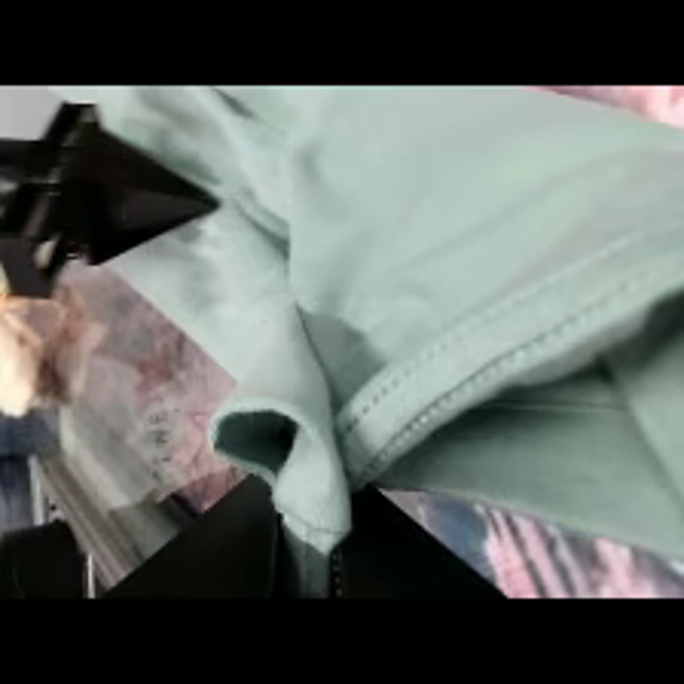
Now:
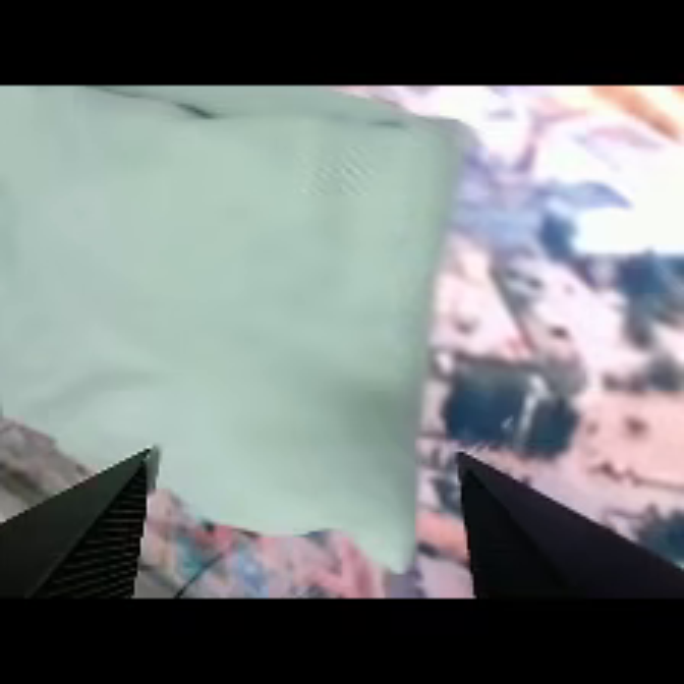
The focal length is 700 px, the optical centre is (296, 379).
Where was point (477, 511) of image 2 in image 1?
on the gripper
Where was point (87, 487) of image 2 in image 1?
on the gripper
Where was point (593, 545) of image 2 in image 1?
on the gripper
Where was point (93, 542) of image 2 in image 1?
on the gripper
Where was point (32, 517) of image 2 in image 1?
on the gripper
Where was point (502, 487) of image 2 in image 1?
on the gripper
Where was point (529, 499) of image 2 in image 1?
on the gripper
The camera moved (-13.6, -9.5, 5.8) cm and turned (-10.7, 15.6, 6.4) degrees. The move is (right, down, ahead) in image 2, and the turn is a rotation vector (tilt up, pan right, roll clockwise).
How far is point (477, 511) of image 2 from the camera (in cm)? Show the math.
Same point in image 1: it moves with the camera, so can't triangulate
Depth ≈ 17.6 cm
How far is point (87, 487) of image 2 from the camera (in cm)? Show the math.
Same point in image 1: it moves with the camera, so can't triangulate
Depth ≈ 16.8 cm
